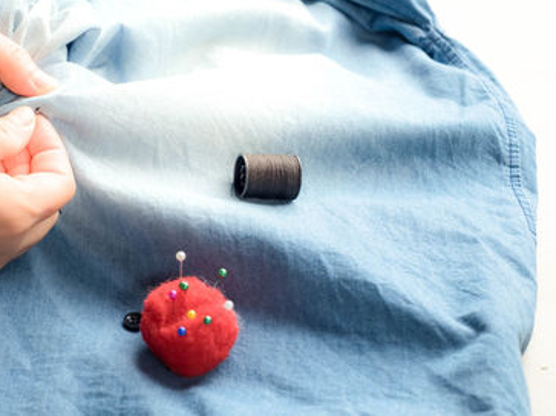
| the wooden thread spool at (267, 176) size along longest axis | 1.5 in. |
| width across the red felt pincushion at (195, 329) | 2.0 in. |
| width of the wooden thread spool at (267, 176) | 1.0 in. |
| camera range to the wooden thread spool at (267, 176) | 17.2 in. |
